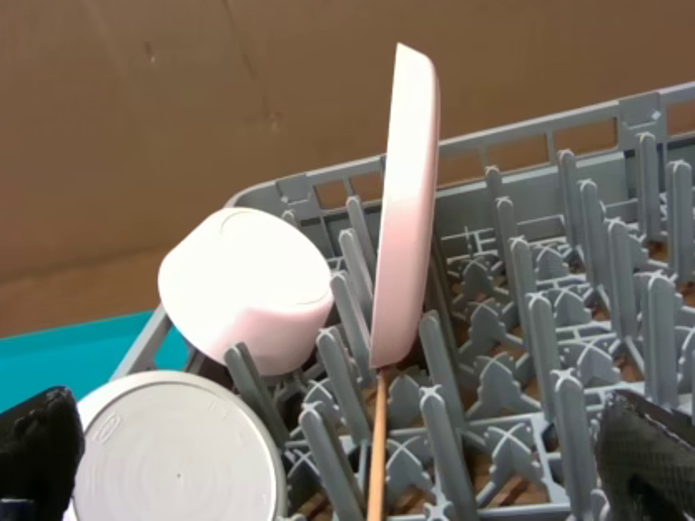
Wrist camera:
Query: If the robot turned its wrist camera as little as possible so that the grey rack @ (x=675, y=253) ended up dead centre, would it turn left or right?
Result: right
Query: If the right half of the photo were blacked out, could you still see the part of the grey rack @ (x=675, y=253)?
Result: no
